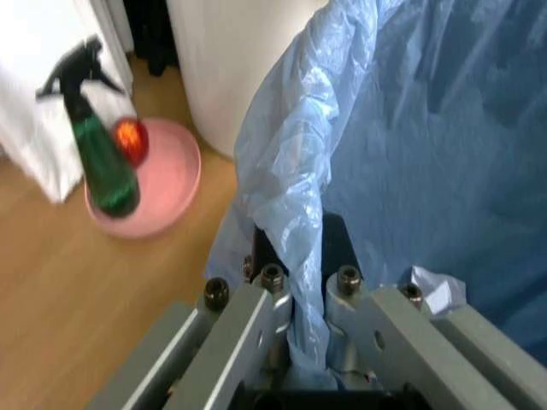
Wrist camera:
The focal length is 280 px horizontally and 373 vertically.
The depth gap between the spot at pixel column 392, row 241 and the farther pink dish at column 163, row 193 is 274 mm.
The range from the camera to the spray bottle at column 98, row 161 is 426 mm.
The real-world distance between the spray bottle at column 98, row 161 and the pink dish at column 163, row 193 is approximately 118 mm.
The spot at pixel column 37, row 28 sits 388 mm from the camera.
